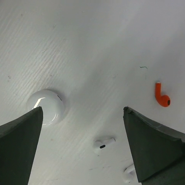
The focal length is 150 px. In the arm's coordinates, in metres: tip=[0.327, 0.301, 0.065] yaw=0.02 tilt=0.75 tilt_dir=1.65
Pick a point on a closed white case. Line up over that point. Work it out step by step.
Closed white case: pixel (47, 106)
Spot straight below the gripper: (85, 100)
Gap right in the picture ≈ -0.047 m
Gap up in the picture ≈ -0.005 m
Picture right, in the arm's axes = (cos(yaw), sin(yaw)) = (cos(0.02), sin(0.02)) = (1.000, 0.020)
Picture up, in the arm's axes = (-sin(yaw), cos(yaw)) = (-0.020, 1.000)
Move = gap right × picture right + gap up × picture up = -0.047 × (1.000, 0.020) + (-0.005) × (-0.020, 1.000) = (-0.047, -0.006) m
New position = tip + move = (0.327, 0.301) + (-0.047, -0.006) = (0.280, 0.295) m
Length of the move = √((-0.047)² + (-0.006)²) = 0.047 m
Lined up already (within 0.02 m)? 0.047 ≥ 0.02, so no
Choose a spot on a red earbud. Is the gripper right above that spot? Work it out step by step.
Red earbud: pixel (161, 97)
Spot straight below the gripper: (85, 100)
Gap right in the picture ≈ 0.097 m
Gap up in the picture ≈ 0.006 m
Picture right, in the arm's axes = (cos(yaw), sin(yaw)) = (cos(0.02), sin(0.02)) = (1.000, 0.020)
Picture up, in the arm's axes = (-sin(yaw), cos(yaw)) = (-0.020, 1.000)
Move = gap right × picture right + gap up × picture up = 0.097 × (1.000, 0.020) + 0.006 × (-0.020, 1.000) = (0.097, 0.008) m
New position = tip + move = (0.327, 0.301) + (0.097, 0.008) = (0.424, 0.309) m
Length of the move = √(0.097² + 0.008²) = 0.097 m
Lined up (within 0.02 m)? 0.097 ≥ 0.02, so no
